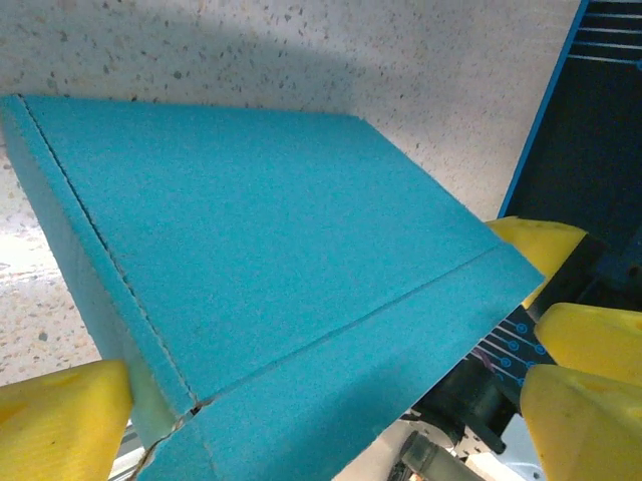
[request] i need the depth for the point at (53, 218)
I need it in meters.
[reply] 0.123m
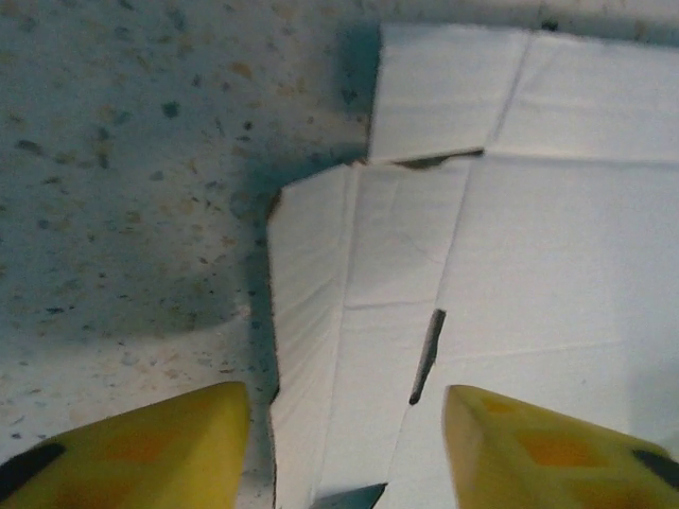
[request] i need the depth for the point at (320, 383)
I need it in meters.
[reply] 0.121m
